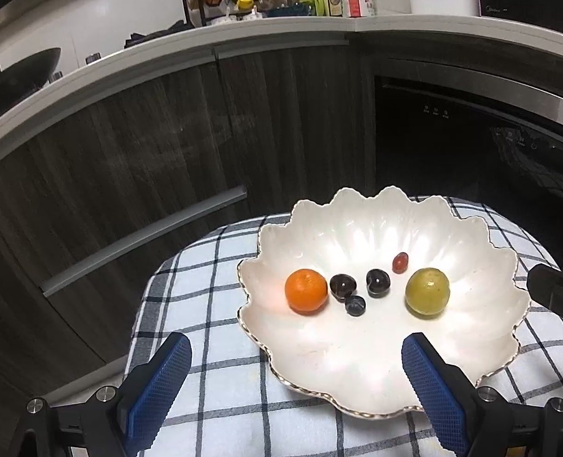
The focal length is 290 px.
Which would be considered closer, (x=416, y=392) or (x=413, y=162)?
(x=416, y=392)

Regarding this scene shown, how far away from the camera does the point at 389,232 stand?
1.147 ft

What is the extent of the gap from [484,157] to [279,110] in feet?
1.577

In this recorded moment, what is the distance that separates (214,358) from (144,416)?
0.217 meters

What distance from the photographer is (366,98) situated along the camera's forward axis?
0.728 meters

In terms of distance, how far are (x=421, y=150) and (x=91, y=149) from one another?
757mm

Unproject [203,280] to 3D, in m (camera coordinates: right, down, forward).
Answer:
(-0.104, 0.067, 0.363)

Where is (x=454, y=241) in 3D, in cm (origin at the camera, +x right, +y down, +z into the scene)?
(20.8, 1.1, 30.0)

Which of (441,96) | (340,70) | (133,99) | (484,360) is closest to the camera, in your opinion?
(484,360)

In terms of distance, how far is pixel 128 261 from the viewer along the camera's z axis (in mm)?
618

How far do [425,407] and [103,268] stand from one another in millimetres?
700

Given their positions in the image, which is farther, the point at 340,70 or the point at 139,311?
the point at 340,70

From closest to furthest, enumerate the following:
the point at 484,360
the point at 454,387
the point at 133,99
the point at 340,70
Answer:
the point at 454,387, the point at 484,360, the point at 133,99, the point at 340,70

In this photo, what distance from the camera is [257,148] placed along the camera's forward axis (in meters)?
0.669

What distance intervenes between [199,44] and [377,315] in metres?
0.564

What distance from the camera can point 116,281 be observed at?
0.621 meters

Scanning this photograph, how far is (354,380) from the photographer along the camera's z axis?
0.709ft

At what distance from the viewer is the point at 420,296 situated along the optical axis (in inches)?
9.75

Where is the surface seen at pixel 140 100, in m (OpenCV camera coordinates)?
(-0.283, -0.262, 0.483)

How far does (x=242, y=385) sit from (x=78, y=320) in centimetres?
62.9

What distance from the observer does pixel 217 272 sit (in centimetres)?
37.3

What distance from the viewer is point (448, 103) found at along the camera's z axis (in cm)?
51.3

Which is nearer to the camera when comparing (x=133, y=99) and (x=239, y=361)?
(x=239, y=361)
